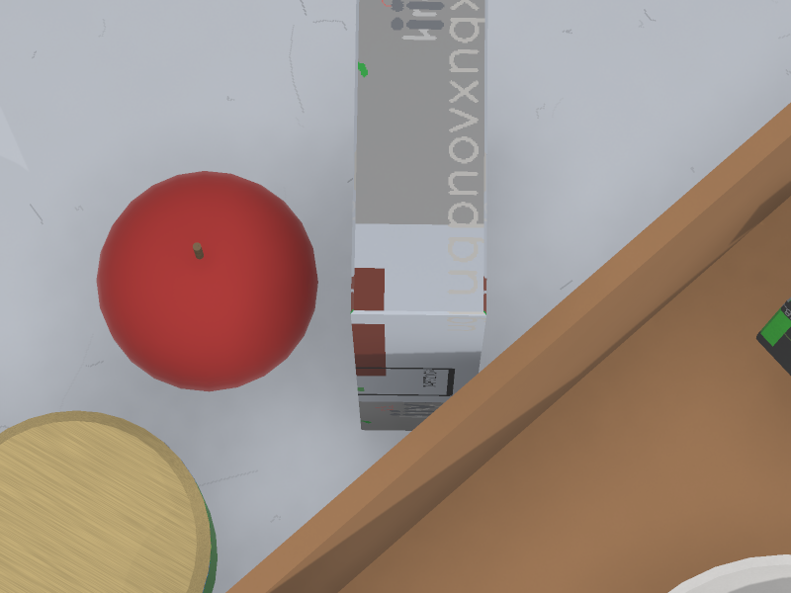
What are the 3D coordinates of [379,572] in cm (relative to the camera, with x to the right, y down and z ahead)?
(-0.5, 8.7, 77.1)

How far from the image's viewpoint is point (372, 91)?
0.64 meters

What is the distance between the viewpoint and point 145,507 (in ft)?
2.44

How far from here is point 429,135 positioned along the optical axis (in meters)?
0.64

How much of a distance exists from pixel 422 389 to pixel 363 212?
0.10m

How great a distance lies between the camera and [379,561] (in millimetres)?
772

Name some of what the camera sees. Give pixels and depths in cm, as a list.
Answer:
- box [418, 206]: 63.4 cm

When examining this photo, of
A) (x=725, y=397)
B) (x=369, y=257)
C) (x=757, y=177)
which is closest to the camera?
(x=369, y=257)

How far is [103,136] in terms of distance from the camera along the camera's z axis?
809 mm

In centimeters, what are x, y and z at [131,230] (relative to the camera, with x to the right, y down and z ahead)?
(-8.0, -2.0, 74.3)

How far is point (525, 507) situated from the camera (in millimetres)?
776

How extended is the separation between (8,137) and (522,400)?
0.675ft

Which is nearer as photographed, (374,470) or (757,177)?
(374,470)

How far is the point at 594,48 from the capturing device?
0.82 m

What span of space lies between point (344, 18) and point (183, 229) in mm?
120

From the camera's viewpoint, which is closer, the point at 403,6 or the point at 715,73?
the point at 403,6

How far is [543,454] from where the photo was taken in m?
0.78

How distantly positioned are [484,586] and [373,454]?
0.06 metres
